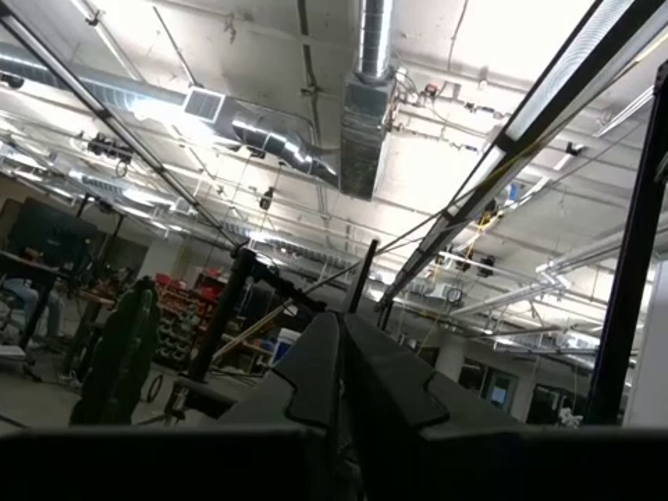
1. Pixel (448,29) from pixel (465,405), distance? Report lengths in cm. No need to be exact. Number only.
259
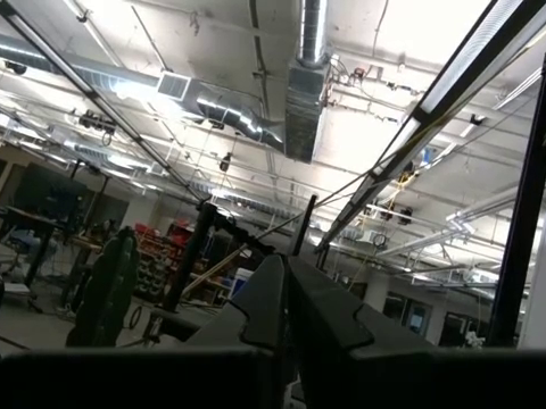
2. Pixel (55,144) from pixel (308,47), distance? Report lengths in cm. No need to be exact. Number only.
384
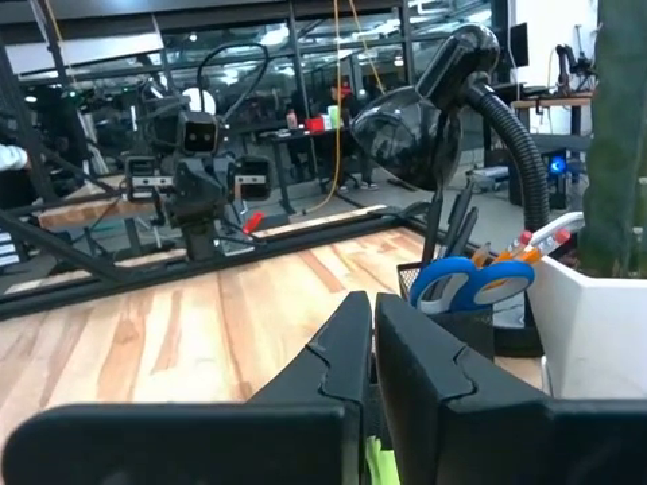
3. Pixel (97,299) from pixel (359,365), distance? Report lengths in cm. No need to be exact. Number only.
74
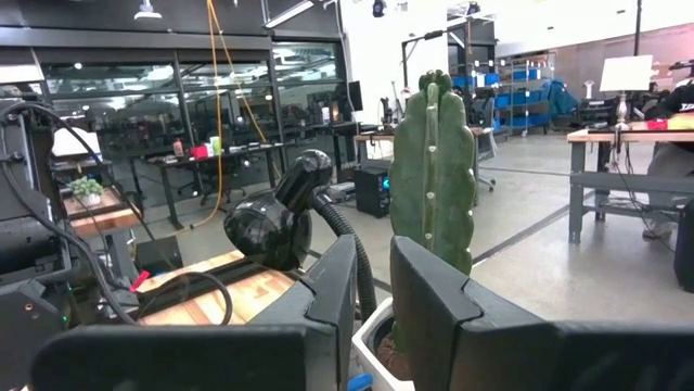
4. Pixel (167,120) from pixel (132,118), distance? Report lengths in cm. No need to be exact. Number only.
38
